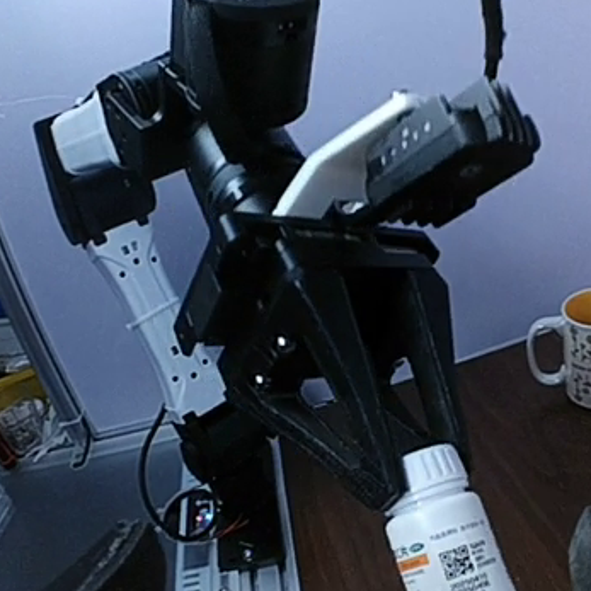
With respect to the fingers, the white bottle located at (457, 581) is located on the right.
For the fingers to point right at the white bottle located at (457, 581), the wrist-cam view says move down.
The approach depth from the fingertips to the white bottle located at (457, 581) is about 3.2 centimeters.
